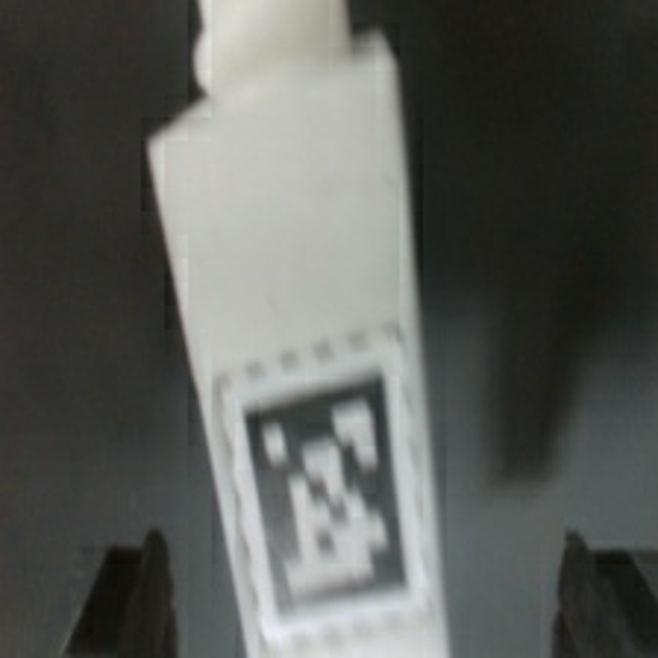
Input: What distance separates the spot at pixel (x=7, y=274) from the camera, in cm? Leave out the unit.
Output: 9.3
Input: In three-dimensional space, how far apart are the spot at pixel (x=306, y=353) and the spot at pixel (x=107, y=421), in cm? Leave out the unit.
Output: 5.9
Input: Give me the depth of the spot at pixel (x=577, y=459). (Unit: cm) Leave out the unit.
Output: 9.6
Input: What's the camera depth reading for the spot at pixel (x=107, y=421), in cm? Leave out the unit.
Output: 9.9
